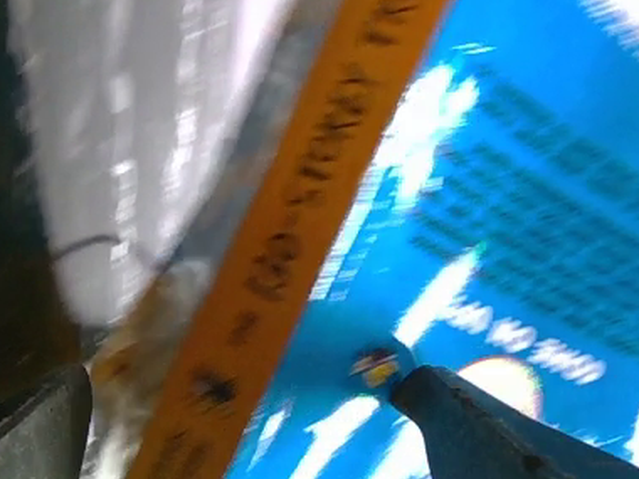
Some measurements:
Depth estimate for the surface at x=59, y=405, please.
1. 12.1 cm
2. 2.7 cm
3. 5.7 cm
1

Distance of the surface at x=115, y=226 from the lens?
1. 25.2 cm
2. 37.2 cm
1

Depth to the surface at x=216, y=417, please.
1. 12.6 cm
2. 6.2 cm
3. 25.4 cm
1

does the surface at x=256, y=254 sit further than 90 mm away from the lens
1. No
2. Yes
2

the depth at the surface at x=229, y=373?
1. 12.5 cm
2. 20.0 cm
1

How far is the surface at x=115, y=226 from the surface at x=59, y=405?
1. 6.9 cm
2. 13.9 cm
2

